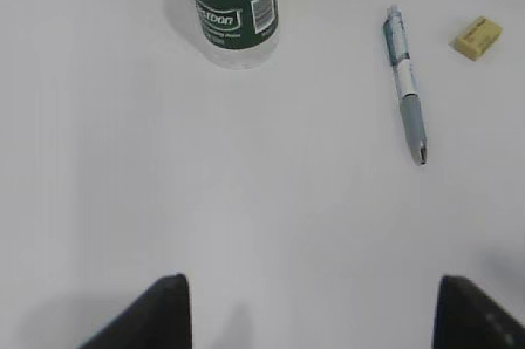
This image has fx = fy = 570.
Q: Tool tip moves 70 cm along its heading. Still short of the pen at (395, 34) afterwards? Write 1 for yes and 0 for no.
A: 0
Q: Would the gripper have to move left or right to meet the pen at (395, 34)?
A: right
